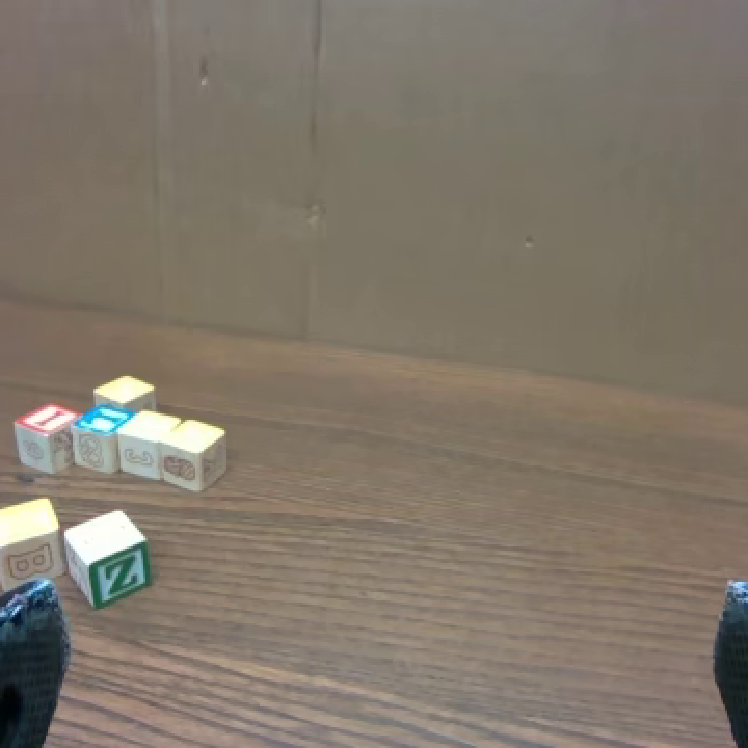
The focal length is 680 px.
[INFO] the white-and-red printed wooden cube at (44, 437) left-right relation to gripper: left
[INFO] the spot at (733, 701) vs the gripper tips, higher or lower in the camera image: lower
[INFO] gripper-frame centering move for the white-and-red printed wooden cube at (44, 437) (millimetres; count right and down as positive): -213, 138
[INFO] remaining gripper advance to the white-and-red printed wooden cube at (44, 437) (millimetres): 287
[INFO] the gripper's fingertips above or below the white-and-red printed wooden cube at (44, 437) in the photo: below
